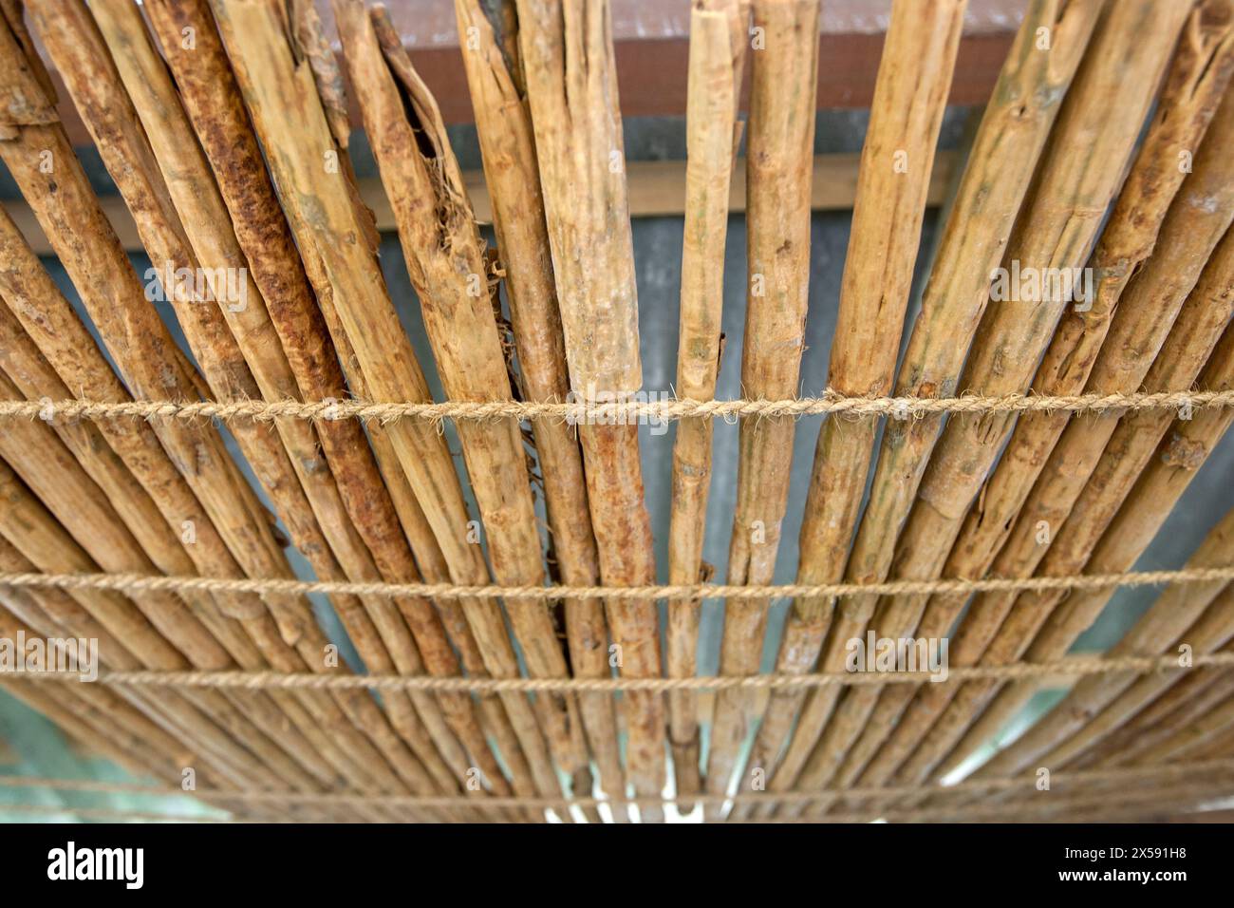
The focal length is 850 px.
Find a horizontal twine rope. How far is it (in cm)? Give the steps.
Location: (976, 810)
Edge pixels: (0, 810), (1226, 793)
Apparent size = sqrt((1226 - 0)**2 + (810 - 793)**2) = 1226 px
Real size ~ 80.0 cm
Distance = focal length * real size / apparent size = 850 * 80.0 / 1226 = 55.5 cm
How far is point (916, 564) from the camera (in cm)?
38.3
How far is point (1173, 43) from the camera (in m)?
0.252
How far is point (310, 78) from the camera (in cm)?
26.4
